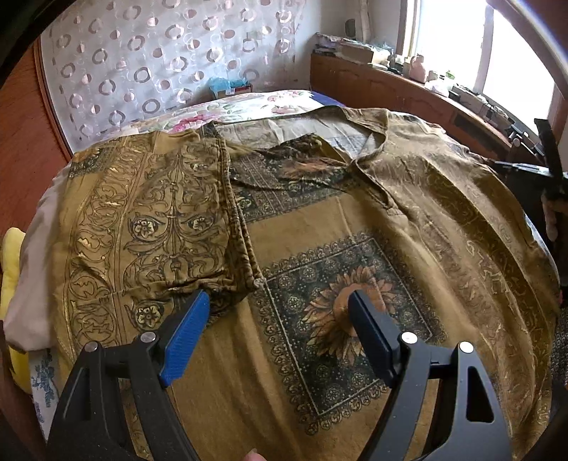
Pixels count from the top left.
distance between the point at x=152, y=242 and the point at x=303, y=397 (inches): 5.0
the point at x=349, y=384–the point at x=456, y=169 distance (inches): 10.8
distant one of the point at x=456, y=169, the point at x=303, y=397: point at x=456, y=169
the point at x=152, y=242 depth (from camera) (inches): 5.1
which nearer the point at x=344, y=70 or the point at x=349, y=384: point at x=349, y=384
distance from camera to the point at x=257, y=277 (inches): 4.7
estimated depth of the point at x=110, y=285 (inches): 4.0
